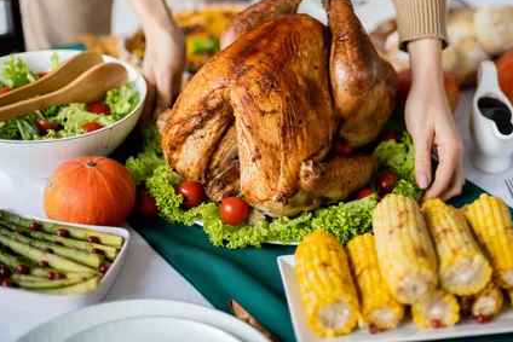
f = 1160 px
Q1. Please tell me whether the white salad bowl @ (39, 149) or the grilled corn cob @ (404, 249) is farther from the camera.
A1. white salad bowl

Q2. depth from camera for the white rectangular plate @ (42, 299)
In m, please. Digits only.
A2. 1.20

Q3. Between the roasted turkey @ (284, 102) and the spot at pixel (456, 39), which is further from where the shot was taken?
A3. spot at pixel (456, 39)

Q4. From this vantage point, how far off is the asparagus spear @ (49, 225) in m? Digits only.
A4. 1.28

Q5. how far away is the spot at pixel (223, 127) from the camera in this shot
In m, please. Digits only.
A5. 1.37

Q6. What's the distance to the spot at pixel (286, 127) from the camera position in m? Digits only.
A6. 1.33

Q7. What's the spatial distance between the white salad bowl @ (39, 149) and the asparagus spear @ (49, 225) in m? Digits only.
A7. 0.14

